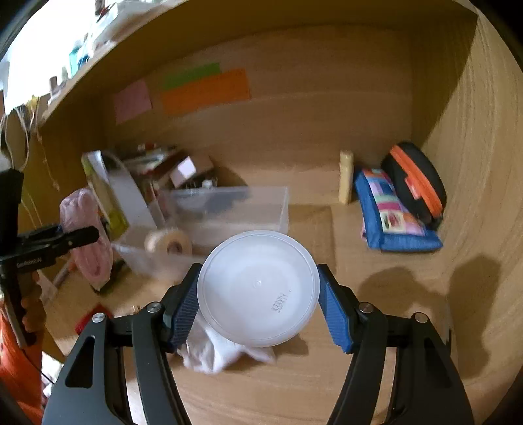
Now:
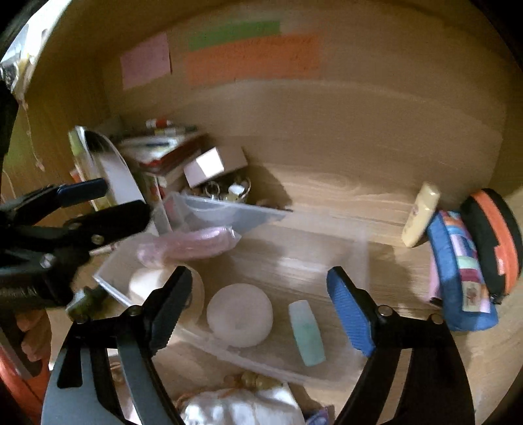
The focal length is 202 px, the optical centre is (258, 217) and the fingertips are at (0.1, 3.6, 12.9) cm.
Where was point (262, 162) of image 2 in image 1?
[224, 163]
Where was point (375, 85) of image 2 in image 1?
[290, 92]
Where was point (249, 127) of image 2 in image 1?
[211, 140]
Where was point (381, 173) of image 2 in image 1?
[309, 153]
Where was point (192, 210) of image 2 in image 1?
[178, 202]
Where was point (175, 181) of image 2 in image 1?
[164, 185]
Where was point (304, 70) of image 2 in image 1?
[240, 94]
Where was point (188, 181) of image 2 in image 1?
[173, 183]
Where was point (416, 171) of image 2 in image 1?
[336, 145]
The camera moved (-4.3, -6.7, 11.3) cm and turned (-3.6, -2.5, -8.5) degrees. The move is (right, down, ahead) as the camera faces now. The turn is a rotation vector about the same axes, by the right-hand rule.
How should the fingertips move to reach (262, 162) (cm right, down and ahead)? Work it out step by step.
Match in image 1: (224, 163)
Lens distortion: too large to triangulate
Estimated depth ~ 31.2 cm
Right of the camera ~ 0.6 cm
Down from the camera ~ -8.7 cm
Offset = (right, down, depth) - fingertips = (0.6, -8.7, 31.2) - (0.1, 3.6, 12.9) = (0.5, -12.3, 18.3) cm
Between the fingers? no
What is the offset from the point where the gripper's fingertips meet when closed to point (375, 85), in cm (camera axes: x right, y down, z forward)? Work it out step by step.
Match in image 1: (290, 92)
Lens distortion: too large to triangulate
Estimated depth ~ 17.9 cm
Right of the camera ~ 14.3 cm
Down from the camera ~ -16.2 cm
Offset = (right, down, depth) - fingertips = (14.3, -16.2, 17.9) - (0.1, 3.6, 12.9) = (14.2, -19.8, 5.0) cm
Between the fingers? no
